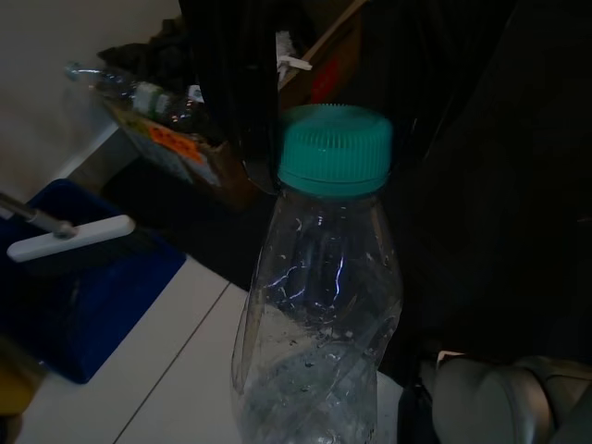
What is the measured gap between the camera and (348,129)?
0.243ft

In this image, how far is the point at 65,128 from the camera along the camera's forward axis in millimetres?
670

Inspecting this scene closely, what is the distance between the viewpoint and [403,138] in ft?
0.265

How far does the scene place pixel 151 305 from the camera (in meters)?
0.654

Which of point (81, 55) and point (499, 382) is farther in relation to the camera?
point (81, 55)

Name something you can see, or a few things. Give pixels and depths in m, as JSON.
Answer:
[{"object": "teal screw cap", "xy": [335, 153], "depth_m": 0.076}]

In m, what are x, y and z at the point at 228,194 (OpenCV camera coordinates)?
(-0.125, -0.063, 0.674)

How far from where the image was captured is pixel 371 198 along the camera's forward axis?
86 millimetres

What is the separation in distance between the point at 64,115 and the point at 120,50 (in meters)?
0.155

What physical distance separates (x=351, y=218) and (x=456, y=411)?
0.364 metres

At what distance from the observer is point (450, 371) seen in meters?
0.408

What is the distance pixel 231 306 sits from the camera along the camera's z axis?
2.114 feet

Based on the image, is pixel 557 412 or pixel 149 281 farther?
pixel 149 281

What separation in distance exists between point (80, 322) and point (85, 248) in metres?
0.132

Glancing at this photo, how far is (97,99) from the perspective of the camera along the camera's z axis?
2.276ft

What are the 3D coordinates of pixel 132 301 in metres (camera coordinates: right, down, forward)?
(-0.293, 0.129, 0.658)

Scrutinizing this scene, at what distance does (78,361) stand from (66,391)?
4.7cm

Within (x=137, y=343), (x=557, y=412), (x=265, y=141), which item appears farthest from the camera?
(x=137, y=343)
